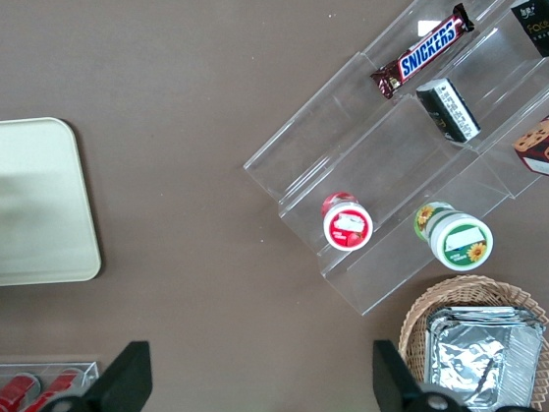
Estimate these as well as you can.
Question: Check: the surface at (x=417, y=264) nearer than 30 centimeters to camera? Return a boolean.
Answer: False

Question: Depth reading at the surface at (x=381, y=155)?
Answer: 56.1 centimeters.

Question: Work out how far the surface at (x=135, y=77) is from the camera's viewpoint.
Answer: 56.3 centimeters.

